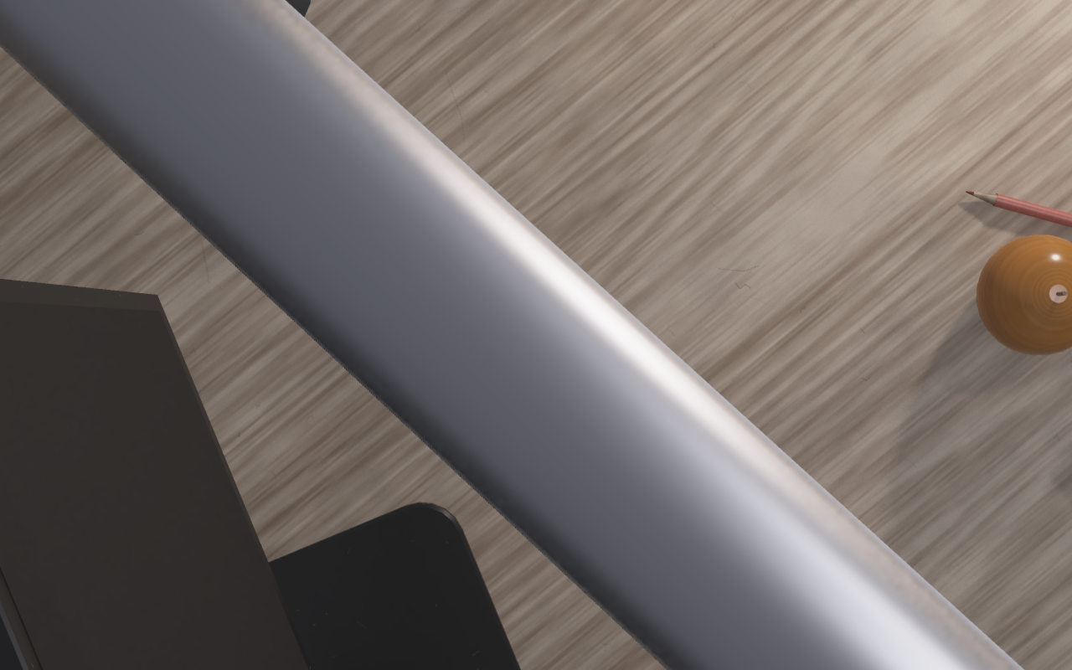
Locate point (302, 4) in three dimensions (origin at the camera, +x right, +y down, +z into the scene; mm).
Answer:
(-89, -126, 573)

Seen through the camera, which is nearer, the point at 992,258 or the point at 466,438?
the point at 466,438

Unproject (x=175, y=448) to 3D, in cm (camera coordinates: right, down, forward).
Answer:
(-15.7, 4.9, 65.1)

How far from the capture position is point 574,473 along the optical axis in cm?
32.3

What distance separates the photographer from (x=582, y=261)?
0.879m

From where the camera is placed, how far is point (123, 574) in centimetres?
51.8

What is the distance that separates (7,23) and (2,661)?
175 millimetres

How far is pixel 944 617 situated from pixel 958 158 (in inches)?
23.50

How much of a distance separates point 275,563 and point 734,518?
23.20 inches

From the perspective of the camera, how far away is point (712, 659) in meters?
0.323

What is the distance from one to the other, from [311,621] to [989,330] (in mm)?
422

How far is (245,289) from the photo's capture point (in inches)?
34.59

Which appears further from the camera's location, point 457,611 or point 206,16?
point 457,611

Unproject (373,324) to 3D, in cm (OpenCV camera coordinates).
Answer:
(-3.6, -0.2, 33.1)

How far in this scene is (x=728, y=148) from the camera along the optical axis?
0.879 m

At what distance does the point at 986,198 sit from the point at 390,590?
0.415 meters

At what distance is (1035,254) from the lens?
82.4 centimetres

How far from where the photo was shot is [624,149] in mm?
879

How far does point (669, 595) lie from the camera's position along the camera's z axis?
12.69 inches

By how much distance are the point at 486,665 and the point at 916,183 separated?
377 mm
